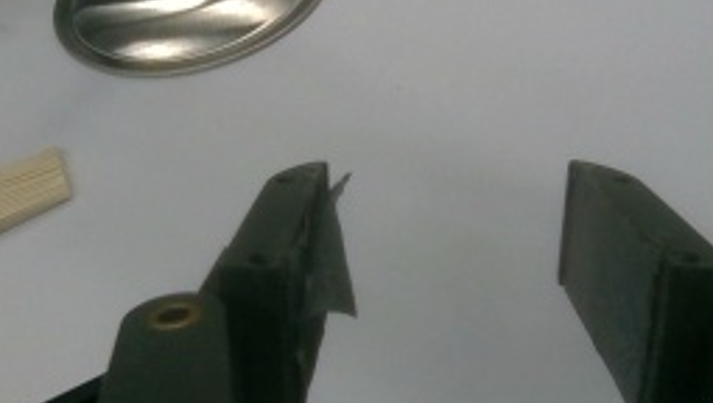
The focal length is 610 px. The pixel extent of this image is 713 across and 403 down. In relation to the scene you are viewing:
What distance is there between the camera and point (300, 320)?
0.256ft

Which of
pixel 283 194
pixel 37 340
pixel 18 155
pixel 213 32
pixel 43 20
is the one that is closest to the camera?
pixel 283 194

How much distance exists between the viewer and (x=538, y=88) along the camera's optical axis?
0.251 meters

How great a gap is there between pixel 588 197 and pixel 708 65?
0.204m

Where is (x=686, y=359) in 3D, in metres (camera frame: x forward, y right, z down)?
(0.071, 0.039, 0.019)

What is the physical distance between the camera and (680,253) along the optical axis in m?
0.069

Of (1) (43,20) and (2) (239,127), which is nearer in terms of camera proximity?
(2) (239,127)

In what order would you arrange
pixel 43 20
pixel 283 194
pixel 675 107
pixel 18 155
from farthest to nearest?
1. pixel 43 20
2. pixel 18 155
3. pixel 675 107
4. pixel 283 194

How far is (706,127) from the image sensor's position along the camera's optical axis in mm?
228

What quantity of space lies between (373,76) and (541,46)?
0.077 metres

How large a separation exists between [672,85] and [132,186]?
22.3 cm

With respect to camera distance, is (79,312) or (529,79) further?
(529,79)

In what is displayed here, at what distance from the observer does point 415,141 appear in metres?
0.242

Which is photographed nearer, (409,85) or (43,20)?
(409,85)

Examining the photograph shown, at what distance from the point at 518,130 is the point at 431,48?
61 millimetres

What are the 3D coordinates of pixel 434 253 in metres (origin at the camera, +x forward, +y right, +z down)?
(0.211, 0.027, 0.018)

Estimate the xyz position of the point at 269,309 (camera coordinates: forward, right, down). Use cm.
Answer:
(7.4, -1.0, 1.3)

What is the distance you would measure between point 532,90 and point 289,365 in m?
0.204

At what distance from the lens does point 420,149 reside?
0.239 metres

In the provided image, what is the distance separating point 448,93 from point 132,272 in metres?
0.142

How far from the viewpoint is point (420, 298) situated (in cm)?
20.2

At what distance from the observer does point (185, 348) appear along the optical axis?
65mm

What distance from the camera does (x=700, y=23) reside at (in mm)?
263
